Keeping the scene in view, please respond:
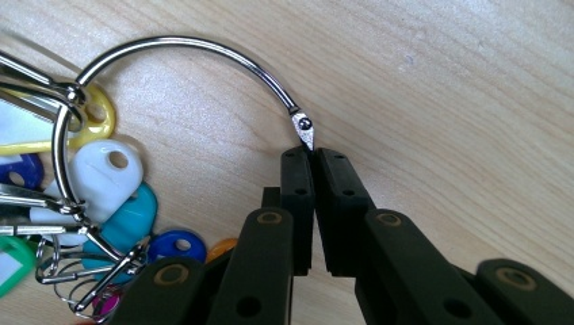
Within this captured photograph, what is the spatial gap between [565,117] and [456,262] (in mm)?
67

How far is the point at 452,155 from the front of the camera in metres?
0.107

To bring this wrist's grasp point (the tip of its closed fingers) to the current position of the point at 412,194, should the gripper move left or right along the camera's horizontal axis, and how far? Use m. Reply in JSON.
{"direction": "right", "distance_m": 0.039}

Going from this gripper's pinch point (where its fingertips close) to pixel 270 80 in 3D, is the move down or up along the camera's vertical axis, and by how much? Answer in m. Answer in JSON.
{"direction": "up", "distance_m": 0.033}

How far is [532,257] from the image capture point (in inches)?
4.88

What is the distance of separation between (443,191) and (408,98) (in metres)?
0.040

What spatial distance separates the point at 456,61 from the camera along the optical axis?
0.095m

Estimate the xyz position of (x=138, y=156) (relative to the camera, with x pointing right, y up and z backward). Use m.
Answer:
(-0.052, 0.002, -0.104)

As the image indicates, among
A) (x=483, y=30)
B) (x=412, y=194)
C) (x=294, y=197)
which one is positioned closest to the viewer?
(x=294, y=197)

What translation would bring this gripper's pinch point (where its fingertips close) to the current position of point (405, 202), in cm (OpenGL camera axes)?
(3.7, -0.9, -0.1)

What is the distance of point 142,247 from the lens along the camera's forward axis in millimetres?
112

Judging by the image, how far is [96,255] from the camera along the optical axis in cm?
11.1

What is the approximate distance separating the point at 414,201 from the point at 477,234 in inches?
1.29

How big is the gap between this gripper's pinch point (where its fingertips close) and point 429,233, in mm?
55

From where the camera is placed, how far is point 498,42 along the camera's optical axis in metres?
0.093

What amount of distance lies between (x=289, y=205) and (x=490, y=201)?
3.53 inches

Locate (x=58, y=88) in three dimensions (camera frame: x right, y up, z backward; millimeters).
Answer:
(-68, 22, -87)

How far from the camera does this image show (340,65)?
95 millimetres

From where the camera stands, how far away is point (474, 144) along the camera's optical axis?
0.105 meters

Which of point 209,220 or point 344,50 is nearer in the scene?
point 344,50

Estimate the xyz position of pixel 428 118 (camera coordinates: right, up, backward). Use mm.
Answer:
(49, 15, -102)

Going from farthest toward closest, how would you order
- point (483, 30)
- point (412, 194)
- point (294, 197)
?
point (412, 194) > point (483, 30) > point (294, 197)

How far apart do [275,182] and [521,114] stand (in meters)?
0.090

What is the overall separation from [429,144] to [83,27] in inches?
4.70

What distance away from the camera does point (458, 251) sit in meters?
0.122

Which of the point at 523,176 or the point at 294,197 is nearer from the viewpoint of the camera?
the point at 294,197
